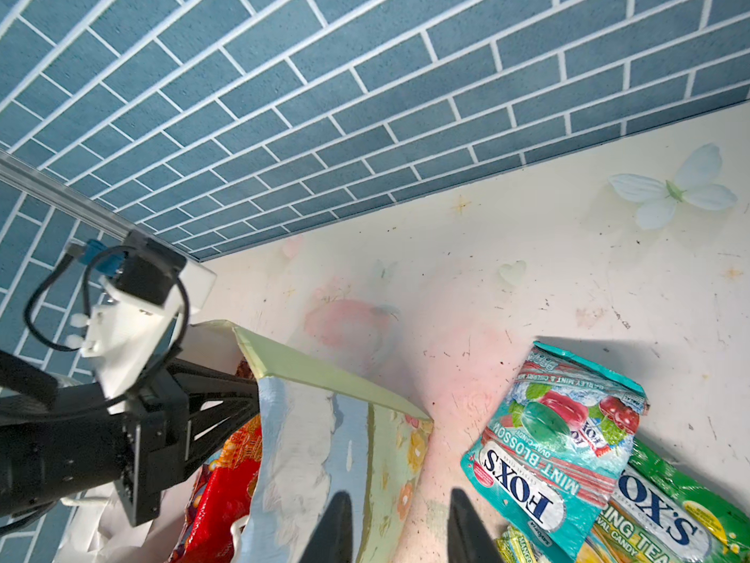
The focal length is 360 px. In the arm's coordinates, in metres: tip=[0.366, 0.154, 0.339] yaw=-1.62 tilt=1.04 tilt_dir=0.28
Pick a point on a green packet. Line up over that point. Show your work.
Green packet: pixel (669, 537)
Spot straight below the gripper: (545, 506)
Error right in the picture ≈ 0.087 m
Error up in the picture ≈ -0.019 m
Picture right, in the arm's axes = (cos(yaw), sin(yaw)) = (cos(-1.62), sin(-1.62)) = (-0.049, -0.999)
Picture up, in the arm's axes = (-sin(yaw), cos(yaw)) = (0.999, -0.049)
Move = error right * picture right + error up * picture up = 0.087 * (-0.049, -0.999) + (-0.019) * (0.999, -0.049) = (-0.023, -0.086) m
Goal = tip + move = (0.366, 0.154) + (-0.023, -0.086) = (0.343, 0.068) m
Length of the move = sqrt((-0.023)^2 + (-0.086)^2) = 0.089 m
Already lined up (within 0.02 m)? 0.089 >= 0.02, so no
